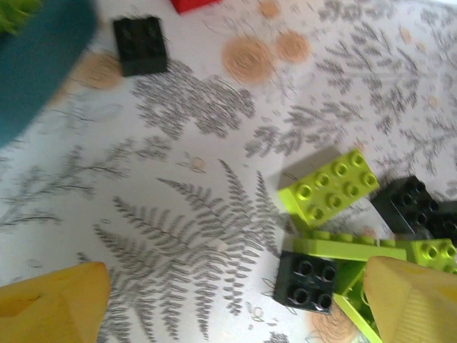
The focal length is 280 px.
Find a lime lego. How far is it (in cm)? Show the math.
Position in the image: (330, 187)
Opposite edges: (289, 213), (369, 168)
Size in pixels = sqrt((369 - 289)^2 + (213 - 168)^2) = 92 px
Real size: about 6.5 cm
Distance from the camera = focal length * real size / size in pixels = 280 * 6.5 / 92 = 19.8 cm
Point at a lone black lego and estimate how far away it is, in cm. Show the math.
Position in the image: (141, 46)
Opposite edges: (118, 50), (163, 40)
Size in pixels = sqrt((163 - 118)^2 + (50 - 40)^2) = 46 px
Real size: about 2.9 cm
Distance from the camera = focal length * real size / size in pixels = 280 * 2.9 / 46 = 17.7 cm
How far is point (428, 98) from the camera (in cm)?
24.8
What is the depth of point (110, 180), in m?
0.174
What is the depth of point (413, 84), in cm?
24.7
